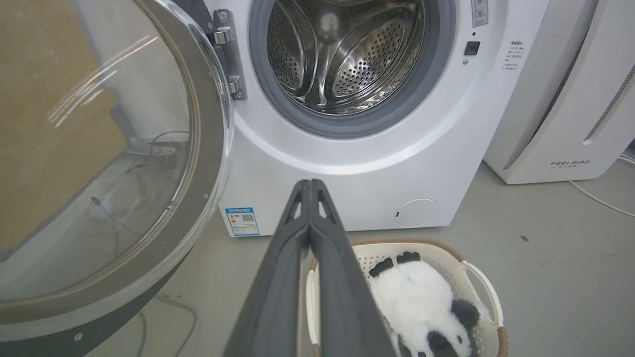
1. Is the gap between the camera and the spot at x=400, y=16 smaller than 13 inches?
no
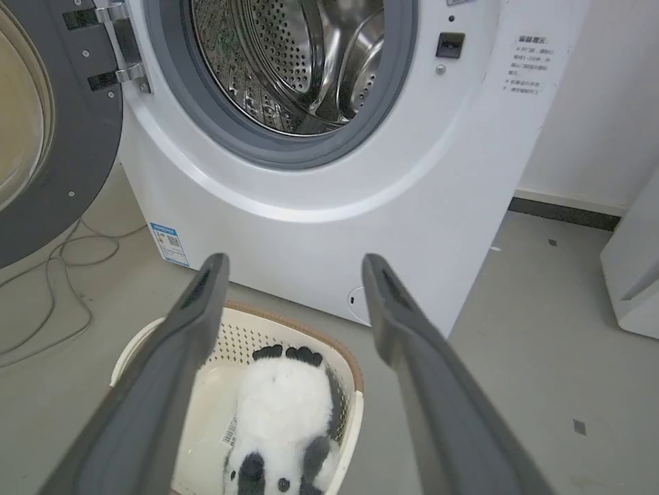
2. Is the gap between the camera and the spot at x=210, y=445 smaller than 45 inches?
yes
